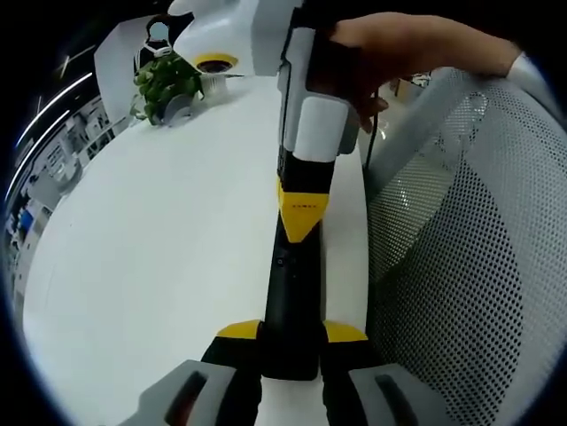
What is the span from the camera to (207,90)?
0.44 meters

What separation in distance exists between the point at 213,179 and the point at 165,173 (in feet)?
0.37

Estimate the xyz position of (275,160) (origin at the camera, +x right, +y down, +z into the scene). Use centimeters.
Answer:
(-2.4, -9.4, 24.9)

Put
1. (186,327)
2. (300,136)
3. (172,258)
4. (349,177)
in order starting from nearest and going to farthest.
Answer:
(300,136) → (186,327) → (172,258) → (349,177)

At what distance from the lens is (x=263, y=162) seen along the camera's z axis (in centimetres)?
24.7

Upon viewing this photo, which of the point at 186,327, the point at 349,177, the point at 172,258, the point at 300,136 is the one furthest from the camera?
the point at 349,177

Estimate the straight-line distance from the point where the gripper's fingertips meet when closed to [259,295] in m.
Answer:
0.03

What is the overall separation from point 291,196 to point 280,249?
0.05 meters

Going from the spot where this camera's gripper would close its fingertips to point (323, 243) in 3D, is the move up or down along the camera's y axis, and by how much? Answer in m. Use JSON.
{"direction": "up", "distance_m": 0.036}

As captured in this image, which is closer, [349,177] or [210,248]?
[210,248]

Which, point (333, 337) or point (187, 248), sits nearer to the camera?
point (333, 337)

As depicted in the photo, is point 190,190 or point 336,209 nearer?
point 336,209

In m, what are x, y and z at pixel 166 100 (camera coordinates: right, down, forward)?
(-0.387, -0.389, 0.375)

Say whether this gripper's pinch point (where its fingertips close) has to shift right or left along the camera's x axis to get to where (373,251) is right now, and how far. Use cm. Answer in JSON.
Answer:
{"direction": "right", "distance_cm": 8.0}

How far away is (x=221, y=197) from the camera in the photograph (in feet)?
0.68

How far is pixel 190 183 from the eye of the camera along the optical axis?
0.23m

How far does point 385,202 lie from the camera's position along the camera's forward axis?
0.19 m

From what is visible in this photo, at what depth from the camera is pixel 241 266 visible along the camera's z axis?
0.16 metres

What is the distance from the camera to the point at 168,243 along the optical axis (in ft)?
0.56

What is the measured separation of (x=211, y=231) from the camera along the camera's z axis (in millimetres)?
179

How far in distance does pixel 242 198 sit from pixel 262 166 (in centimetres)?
6.4

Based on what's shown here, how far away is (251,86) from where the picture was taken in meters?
0.65

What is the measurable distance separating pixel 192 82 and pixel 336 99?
61.2cm

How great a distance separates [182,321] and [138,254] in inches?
4.17

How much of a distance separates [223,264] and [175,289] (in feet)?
0.18

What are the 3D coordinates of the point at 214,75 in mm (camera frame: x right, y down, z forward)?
(-246, -476, 405)

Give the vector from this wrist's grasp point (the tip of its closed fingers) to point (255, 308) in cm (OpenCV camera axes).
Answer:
(-2.7, 1.2, 1.0)
